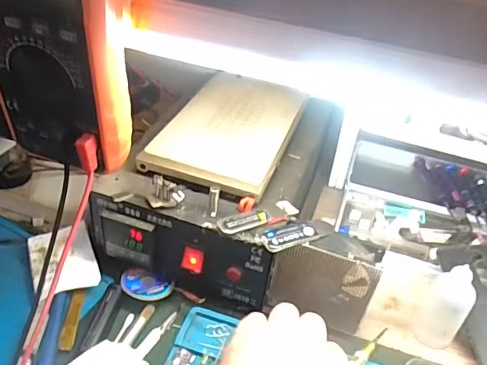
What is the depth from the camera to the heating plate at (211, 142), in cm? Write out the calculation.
Edges: (139, 152), (268, 184)
True size parallel to the image plane: about 12.7 cm
Size in the image = sqrt((268 - 139)^2 + (184 - 152)^2) = 133 px
Focal length: about 480 px
Depth = focal length * true size / size in the image = 480 * 12.7 / 133 = 45.8 cm
